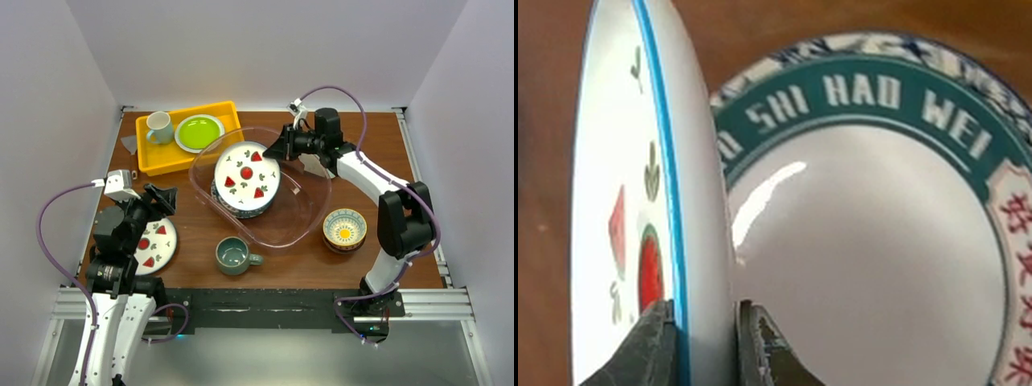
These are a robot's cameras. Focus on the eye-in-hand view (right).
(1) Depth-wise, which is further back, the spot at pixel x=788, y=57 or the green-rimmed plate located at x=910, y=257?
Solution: the spot at pixel x=788, y=57
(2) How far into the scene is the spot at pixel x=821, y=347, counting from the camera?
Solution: about 30.6 centimeters
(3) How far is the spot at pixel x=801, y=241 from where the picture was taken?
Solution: about 32.2 centimeters
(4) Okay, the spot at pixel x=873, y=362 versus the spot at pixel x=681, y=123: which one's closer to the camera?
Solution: the spot at pixel x=681, y=123
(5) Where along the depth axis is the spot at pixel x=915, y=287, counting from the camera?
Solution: about 28.8 centimeters
